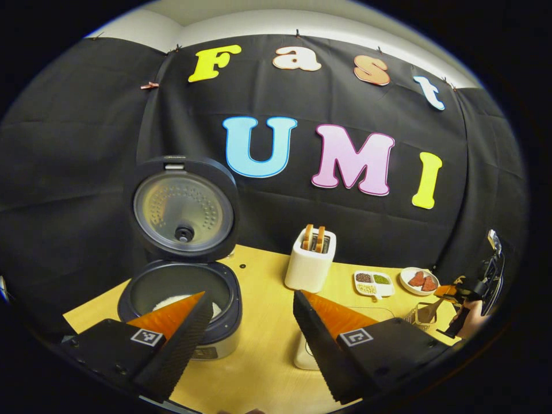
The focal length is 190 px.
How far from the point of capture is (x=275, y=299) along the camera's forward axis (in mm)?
479

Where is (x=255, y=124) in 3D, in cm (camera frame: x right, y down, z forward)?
(-8.1, -40.7, 72.1)

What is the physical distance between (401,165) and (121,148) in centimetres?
133.3

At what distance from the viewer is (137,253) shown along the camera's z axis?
803 millimetres

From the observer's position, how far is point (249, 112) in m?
0.71

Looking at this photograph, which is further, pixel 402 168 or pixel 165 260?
pixel 402 168

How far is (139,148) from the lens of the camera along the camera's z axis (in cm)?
74.4

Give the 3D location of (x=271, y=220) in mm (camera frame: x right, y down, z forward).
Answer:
(-20, 66, 787)

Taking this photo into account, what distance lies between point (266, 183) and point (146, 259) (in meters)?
0.88

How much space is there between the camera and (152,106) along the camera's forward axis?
71.3 cm

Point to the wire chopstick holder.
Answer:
[420,315]

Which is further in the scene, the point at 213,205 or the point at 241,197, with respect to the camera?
the point at 241,197

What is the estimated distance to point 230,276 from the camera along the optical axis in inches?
13.99

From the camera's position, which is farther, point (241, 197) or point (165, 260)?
point (241, 197)

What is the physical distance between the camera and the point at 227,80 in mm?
685

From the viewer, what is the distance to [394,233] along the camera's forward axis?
718 millimetres

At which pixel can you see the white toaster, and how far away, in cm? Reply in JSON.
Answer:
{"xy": [310, 261], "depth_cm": 48.7}

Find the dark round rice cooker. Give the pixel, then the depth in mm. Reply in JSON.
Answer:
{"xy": [232, 305], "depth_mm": 270}

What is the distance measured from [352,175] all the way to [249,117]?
20.45 inches

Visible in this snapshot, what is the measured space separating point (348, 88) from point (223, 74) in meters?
0.62

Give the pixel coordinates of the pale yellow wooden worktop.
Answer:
(259, 357)
